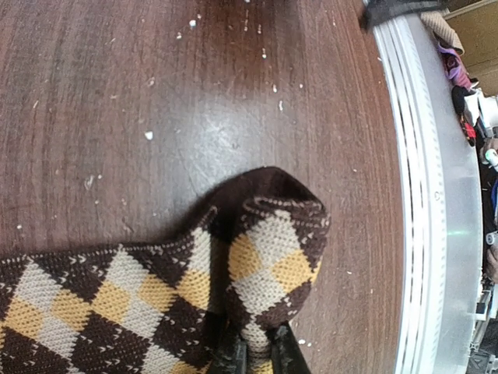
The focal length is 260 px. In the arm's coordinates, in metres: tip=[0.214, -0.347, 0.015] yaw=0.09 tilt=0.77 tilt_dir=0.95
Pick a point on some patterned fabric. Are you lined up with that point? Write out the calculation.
Patterned fabric: at (120, 308)
Spot straight below the gripper: (241, 321)
Gap right in the picture ≈ -0.050 m
Gap up in the picture ≈ 0.014 m
Picture right, in the arm's axes = (cos(yaw), sin(yaw)) = (cos(0.09), sin(0.09)) = (0.996, 0.090)
Picture up, in the arm's axes = (-sin(yaw), cos(yaw)) = (-0.090, 0.996)
Move = gap right × picture right + gap up × picture up = -0.050 × (0.996, 0.090) + 0.014 × (-0.090, 0.996) = (-0.051, 0.009) m
New position = tip + move = (0.214, -0.347) + (-0.051, 0.009) = (0.163, -0.338) m
Length of the move = √((-0.051)² + 0.009²) = 0.052 m
Lined up (within 0.02 m)? 0.052 ≥ 0.02, so no
